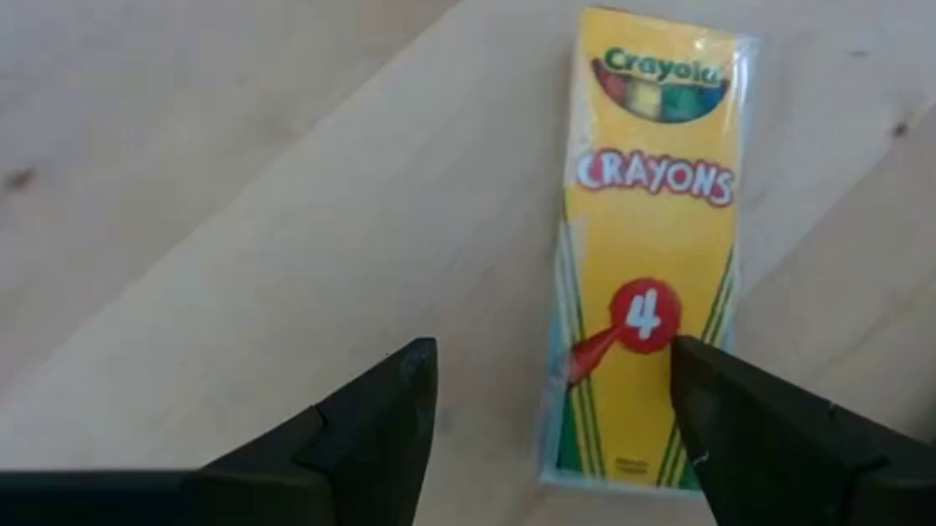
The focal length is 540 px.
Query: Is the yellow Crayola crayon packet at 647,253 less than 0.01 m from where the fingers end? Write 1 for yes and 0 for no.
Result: 0
